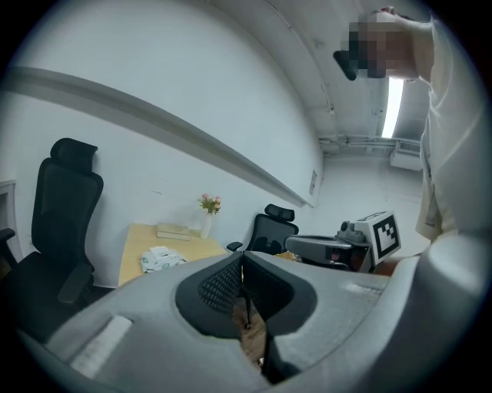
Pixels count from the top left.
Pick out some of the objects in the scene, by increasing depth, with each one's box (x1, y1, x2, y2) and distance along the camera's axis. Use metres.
- beige book: [156, 223, 191, 240]; 0.643 m
- pink flower bouquet: [198, 193, 221, 214]; 0.806 m
- white flower vase: [201, 213, 213, 239]; 0.835 m
- black office chair: [227, 204, 299, 329]; 1.320 m

